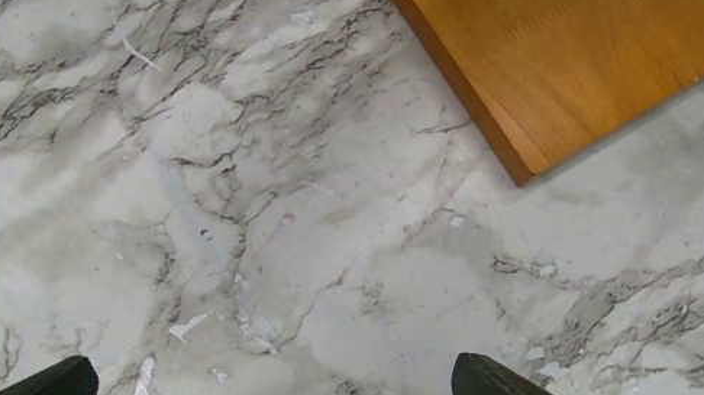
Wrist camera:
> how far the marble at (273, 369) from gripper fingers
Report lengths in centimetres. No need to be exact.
around 13 cm
